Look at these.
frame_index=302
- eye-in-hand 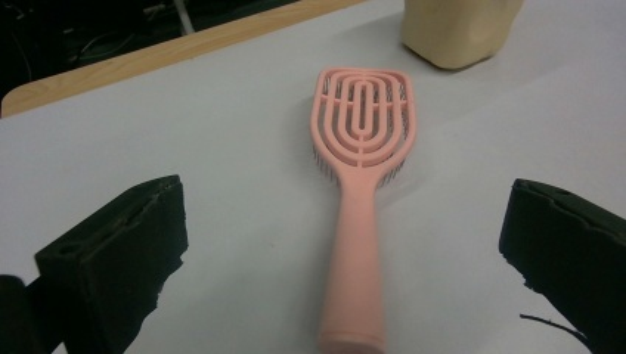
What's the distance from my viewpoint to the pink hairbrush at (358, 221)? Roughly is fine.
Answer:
18cm
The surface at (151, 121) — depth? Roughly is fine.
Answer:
28cm
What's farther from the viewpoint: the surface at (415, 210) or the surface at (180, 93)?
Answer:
The surface at (180, 93)
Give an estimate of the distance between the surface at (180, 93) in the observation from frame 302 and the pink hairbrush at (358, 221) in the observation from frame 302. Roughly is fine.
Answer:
23cm
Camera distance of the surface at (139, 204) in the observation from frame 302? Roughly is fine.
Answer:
7cm
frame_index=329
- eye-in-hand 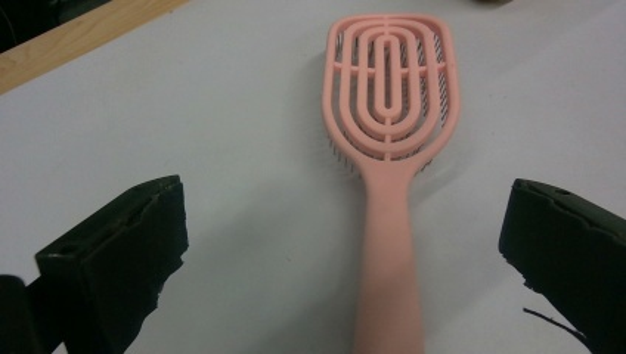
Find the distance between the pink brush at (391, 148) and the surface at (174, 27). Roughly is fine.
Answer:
22cm
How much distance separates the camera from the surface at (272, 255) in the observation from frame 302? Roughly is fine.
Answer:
20cm
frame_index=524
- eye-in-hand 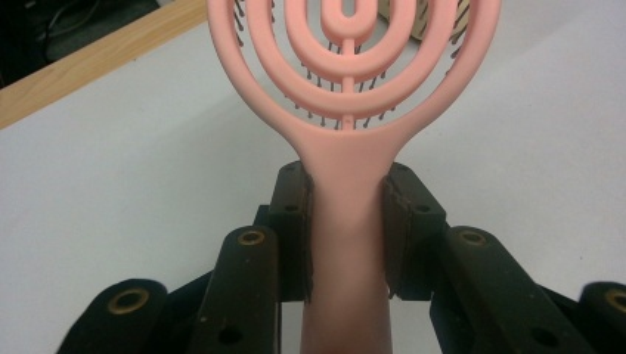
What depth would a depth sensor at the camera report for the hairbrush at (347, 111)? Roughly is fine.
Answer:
8cm
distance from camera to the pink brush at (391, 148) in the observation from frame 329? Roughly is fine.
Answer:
17cm
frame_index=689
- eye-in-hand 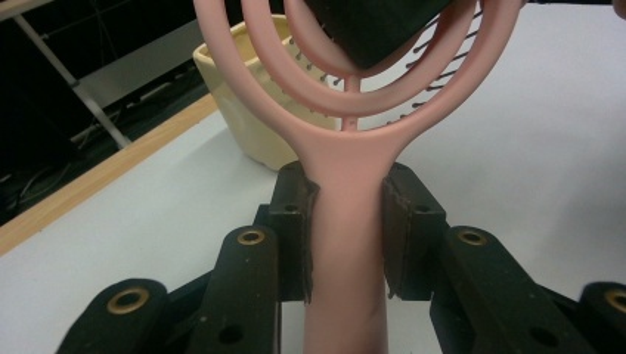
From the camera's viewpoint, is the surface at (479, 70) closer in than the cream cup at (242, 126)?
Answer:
Yes
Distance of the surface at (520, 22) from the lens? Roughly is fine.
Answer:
40cm
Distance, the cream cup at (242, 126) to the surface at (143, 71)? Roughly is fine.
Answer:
156cm
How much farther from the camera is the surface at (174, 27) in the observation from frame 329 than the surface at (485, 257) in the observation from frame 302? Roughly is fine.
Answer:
8cm
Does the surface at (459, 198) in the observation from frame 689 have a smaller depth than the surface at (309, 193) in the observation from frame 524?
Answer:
No
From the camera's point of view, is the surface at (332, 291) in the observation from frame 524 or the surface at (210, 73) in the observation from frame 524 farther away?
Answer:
The surface at (210, 73) in the observation from frame 524
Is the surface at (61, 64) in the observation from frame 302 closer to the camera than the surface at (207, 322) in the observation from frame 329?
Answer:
No
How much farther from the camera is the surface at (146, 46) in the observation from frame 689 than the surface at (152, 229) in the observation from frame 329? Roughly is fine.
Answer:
143cm
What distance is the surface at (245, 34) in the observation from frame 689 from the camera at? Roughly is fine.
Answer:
29cm
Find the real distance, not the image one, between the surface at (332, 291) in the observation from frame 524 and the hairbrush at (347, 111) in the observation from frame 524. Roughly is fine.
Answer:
4cm
